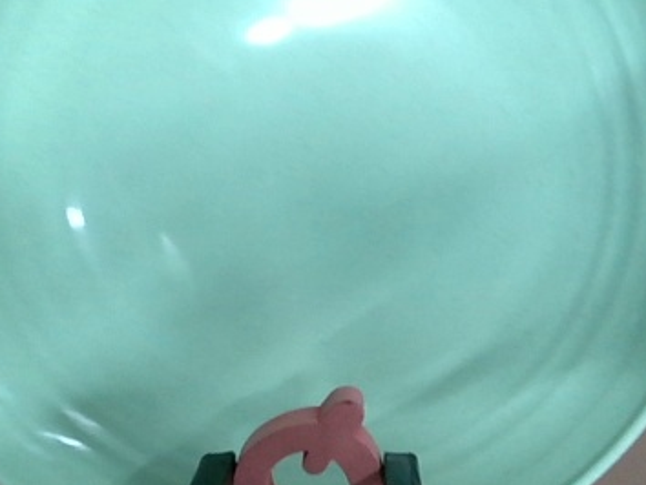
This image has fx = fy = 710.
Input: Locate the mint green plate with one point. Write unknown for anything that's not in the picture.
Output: (x=296, y=159)
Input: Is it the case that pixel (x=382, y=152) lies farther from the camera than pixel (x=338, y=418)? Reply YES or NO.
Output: YES.
